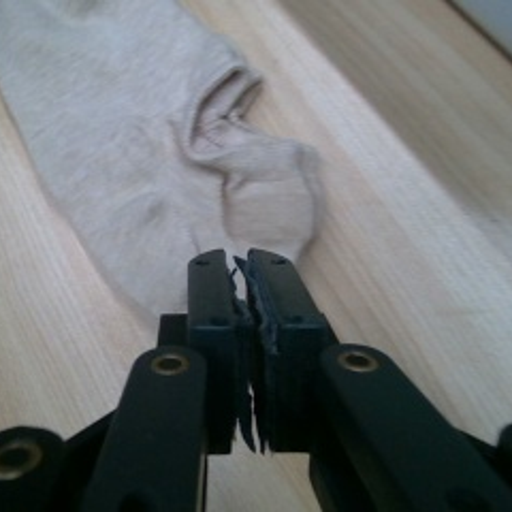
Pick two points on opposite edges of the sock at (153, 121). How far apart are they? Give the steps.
True size ≈ 8.9 cm
Edge pixels: (48, 195), (242, 59)
Size in pixels = √((242 − 48)² + (195 − 59)²) = 237 px
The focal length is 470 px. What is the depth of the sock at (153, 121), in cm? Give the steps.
Depth = focal length × true size ÷ size in pixels = 470 × 8.9 ÷ 237 = 17.6 cm
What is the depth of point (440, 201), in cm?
15.1
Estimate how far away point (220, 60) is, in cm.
17.1
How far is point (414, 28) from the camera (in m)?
0.167
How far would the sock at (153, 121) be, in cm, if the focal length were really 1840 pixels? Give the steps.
Depth = focal length × true size ÷ size in pixels = 1840 × 8.9 ÷ 237 = 69.1 cm
